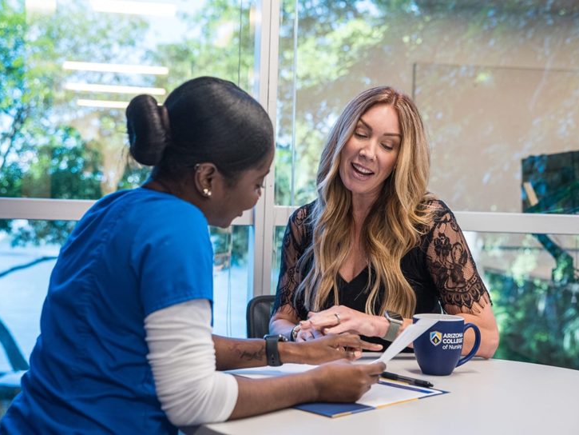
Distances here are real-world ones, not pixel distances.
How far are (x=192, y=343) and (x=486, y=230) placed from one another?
251 centimetres

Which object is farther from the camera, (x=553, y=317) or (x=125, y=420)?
(x=553, y=317)

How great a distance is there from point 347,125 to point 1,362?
1922 millimetres

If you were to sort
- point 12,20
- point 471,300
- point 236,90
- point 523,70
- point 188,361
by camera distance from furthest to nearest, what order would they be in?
1. point 523,70
2. point 12,20
3. point 471,300
4. point 236,90
5. point 188,361

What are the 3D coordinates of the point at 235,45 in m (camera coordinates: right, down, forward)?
(-0.26, -0.84, 3.31)

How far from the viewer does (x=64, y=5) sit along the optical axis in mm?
3107

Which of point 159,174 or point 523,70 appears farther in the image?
point 523,70

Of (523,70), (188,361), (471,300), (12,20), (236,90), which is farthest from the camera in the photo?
(523,70)

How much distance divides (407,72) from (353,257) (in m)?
1.61

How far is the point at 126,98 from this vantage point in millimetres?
3181

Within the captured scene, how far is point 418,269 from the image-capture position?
7.45 ft

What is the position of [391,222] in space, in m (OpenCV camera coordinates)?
(0.35, 0.02, 2.32)

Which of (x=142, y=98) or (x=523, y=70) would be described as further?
(x=523, y=70)

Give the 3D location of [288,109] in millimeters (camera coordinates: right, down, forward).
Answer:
(-4, -537, 3352)

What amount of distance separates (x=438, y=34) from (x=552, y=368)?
7.54ft

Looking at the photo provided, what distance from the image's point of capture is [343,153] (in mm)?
2428

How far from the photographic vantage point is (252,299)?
2.52 m

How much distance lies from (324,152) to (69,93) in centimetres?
133

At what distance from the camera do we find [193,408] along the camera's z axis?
119 cm

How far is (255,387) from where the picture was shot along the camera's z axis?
1.27 meters

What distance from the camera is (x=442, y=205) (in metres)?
2.32

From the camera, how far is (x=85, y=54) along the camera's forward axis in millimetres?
3138

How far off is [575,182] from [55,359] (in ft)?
10.3
